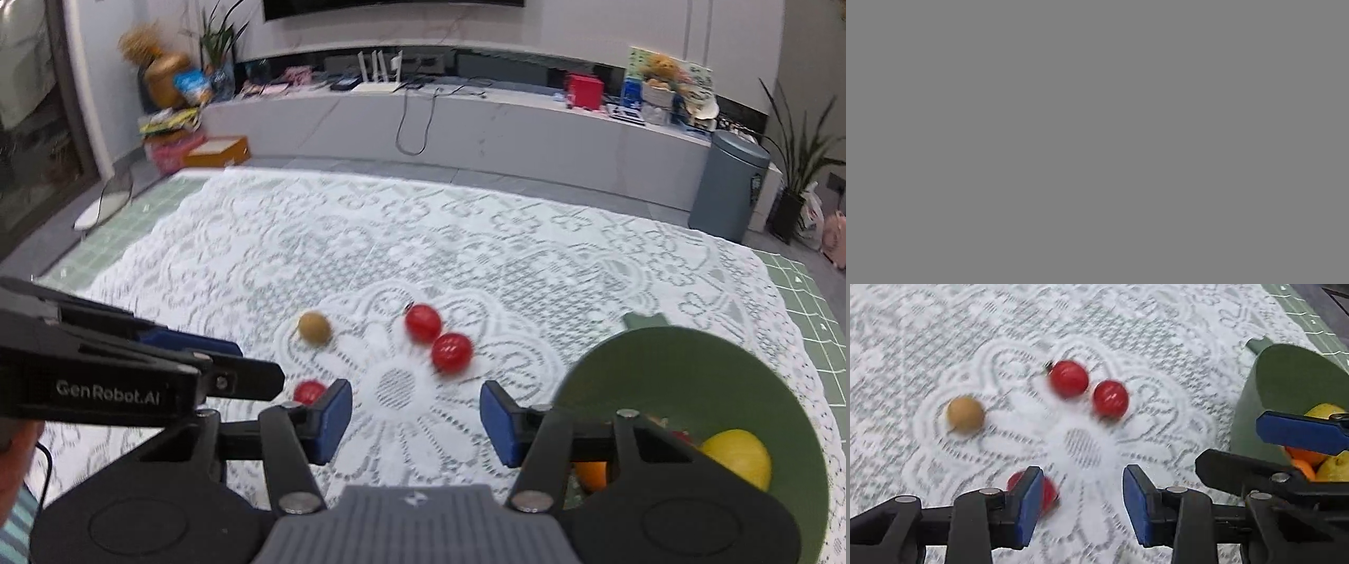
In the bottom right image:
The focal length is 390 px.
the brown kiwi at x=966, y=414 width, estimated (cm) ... 3.0
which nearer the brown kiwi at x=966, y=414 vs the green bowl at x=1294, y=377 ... brown kiwi
